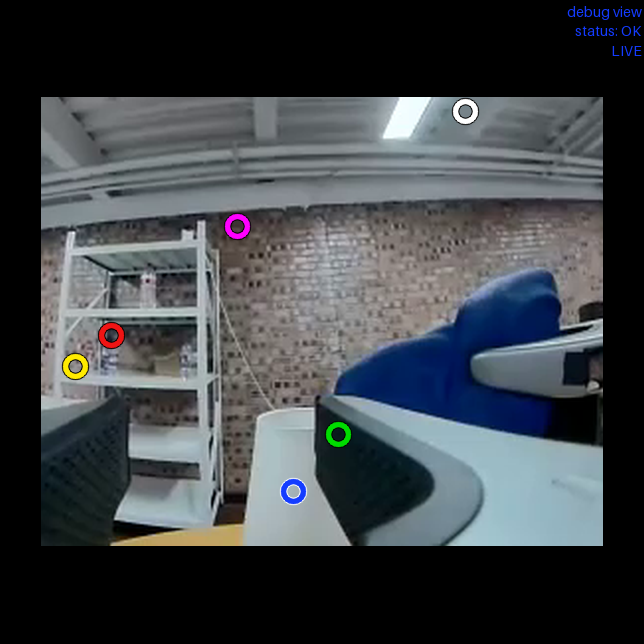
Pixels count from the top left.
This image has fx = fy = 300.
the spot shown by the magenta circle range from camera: 2.3 meters
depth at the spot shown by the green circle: 0.1 meters
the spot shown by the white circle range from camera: 2.0 meters
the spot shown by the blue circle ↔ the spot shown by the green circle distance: 0.3 meters
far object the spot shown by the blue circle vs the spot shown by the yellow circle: The spot shown by the yellow circle
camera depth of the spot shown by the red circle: 2.0 meters
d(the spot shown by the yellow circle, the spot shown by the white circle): 3.7 meters
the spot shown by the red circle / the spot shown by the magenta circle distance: 1.4 meters
